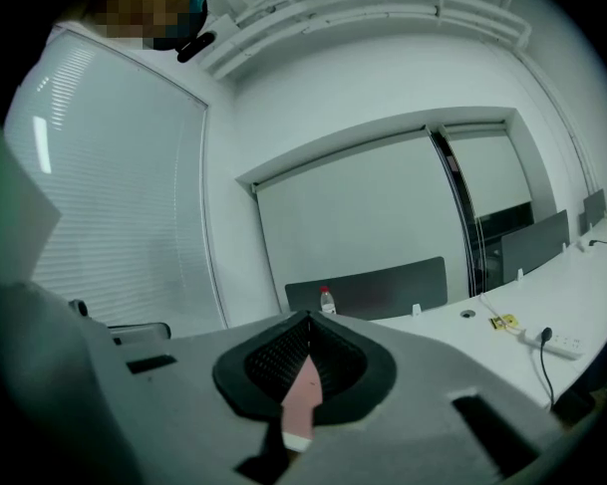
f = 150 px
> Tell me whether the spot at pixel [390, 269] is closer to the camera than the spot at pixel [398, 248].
yes
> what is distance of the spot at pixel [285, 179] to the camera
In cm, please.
100.4
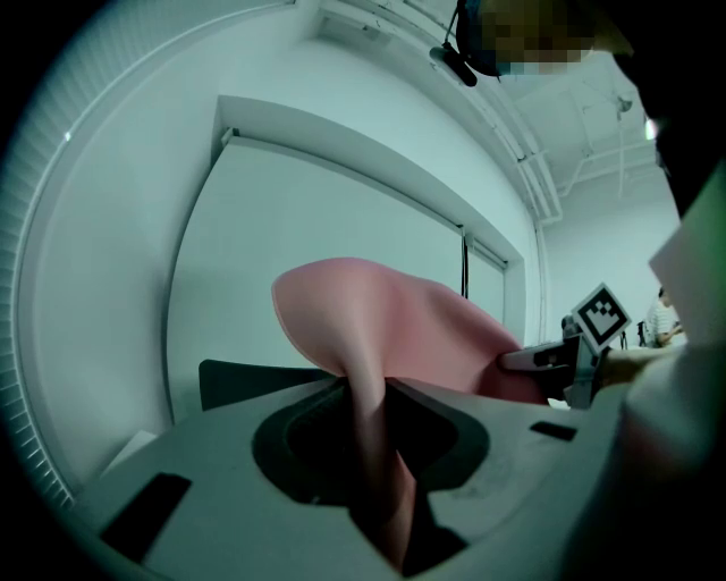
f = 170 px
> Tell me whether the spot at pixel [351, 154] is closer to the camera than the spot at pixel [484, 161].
yes
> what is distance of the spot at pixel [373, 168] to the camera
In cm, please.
64.7
